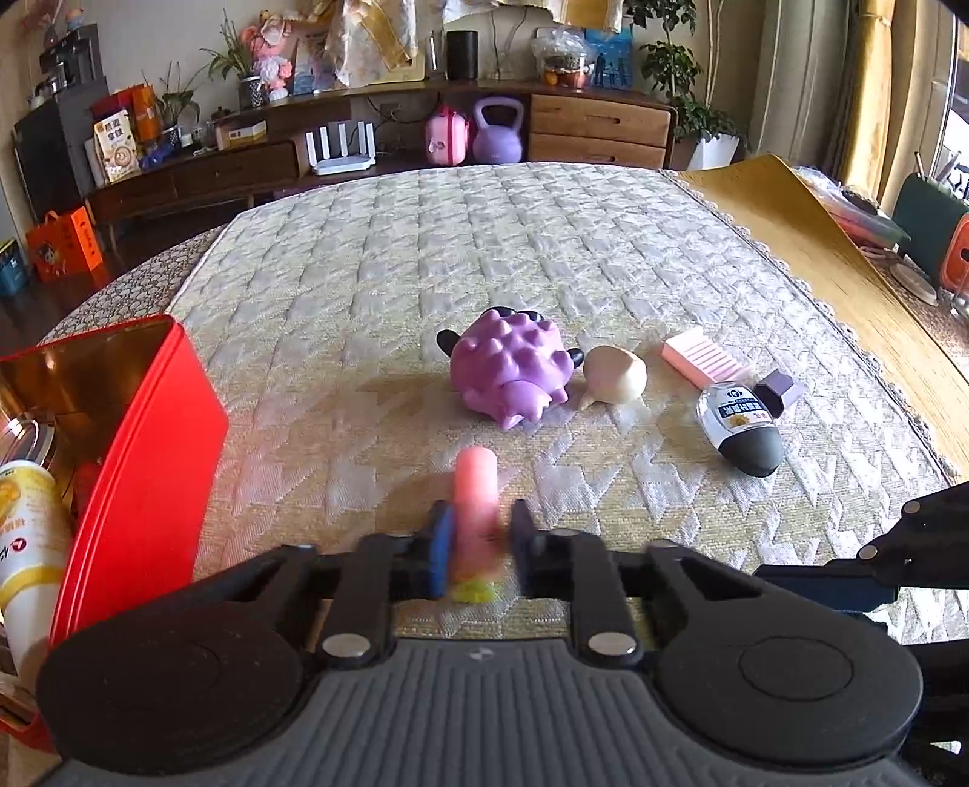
After a horizontal flip of the picture, would the pink ridged block near <706, 358> sit further to the right or left than the purple spiky toy?
Answer:
Left
If I tell someone standing where the camera is to look right of the cream garlic-like ball to find the purple cap near <782, 391>, is that correct advice?
Answer:
Yes
Counting sideways only, which of the purple cap near <782, 391> or the purple spiky toy sits farther from the left side of the frame?
Answer:
The purple cap
Suppose the gripper picks items starting from the bottom of the frame and working up. Which of the pink cylinder near <477, 515> or the cream garlic-like ball does it pick second?
Answer:
The cream garlic-like ball
Suppose the picture is drawn on a screen starting at its top row. Which shows up first, the purple cap near <782, 391> or the purple kettlebell?
Answer:
The purple kettlebell
